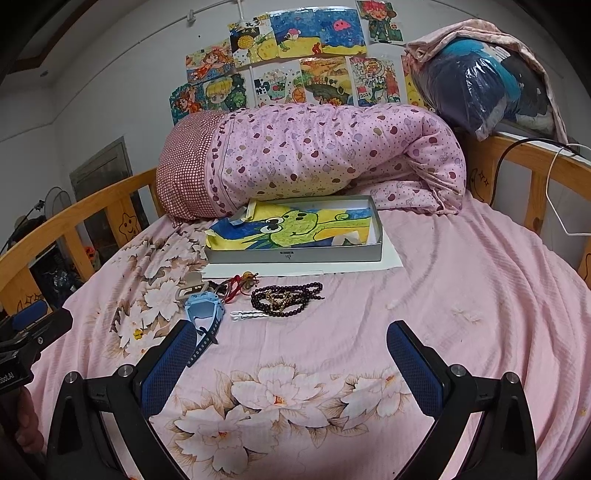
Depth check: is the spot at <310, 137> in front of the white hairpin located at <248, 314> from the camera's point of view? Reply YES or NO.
NO
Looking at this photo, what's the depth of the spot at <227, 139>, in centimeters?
58.8 centimeters
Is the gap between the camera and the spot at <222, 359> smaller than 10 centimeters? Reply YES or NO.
NO
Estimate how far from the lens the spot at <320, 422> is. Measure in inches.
6.5 inches
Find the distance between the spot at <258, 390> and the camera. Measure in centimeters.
21.1 centimeters
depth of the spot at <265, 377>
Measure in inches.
8.8 inches
